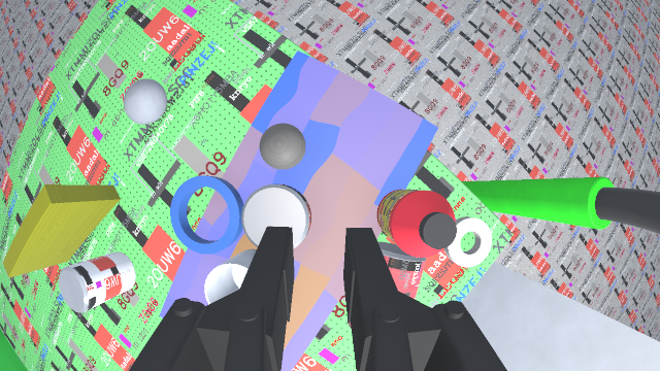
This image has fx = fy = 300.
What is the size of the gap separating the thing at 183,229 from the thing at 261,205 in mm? Approximately 5 mm.
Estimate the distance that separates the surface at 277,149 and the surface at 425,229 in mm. Approximately 183 mm.
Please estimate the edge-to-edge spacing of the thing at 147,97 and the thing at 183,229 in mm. Approximately 103 mm.
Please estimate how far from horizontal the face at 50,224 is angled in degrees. Approximately 90°.
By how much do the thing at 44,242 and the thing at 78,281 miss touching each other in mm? Approximately 57 mm.
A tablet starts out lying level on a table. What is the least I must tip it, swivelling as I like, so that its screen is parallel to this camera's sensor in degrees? Approximately 1°.
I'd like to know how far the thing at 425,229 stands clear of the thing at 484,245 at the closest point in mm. Approximately 36 mm.
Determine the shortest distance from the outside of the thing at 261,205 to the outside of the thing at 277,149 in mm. Approximately 18 mm.
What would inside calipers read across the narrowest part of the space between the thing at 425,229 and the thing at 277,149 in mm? Approximately 112 mm.
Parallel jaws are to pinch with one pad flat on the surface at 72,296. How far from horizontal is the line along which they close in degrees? Approximately 90°.
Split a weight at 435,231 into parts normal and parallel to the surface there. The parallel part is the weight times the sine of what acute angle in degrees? Approximately 0°.
